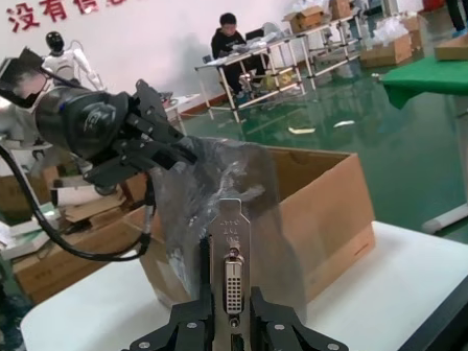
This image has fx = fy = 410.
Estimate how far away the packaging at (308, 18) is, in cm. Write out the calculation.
True size ≈ 38.4 cm
Edge pixels: (289, 24), (321, 14)
Size in pixels = √((321 − 289)² + (24 − 14)²) = 34 px
Distance from the camera = focal length × true size / size in pixels = 410 × 38.4 / 34 = 463.1 cm
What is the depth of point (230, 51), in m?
4.827
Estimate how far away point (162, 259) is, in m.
0.593
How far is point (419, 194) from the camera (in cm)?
208.0
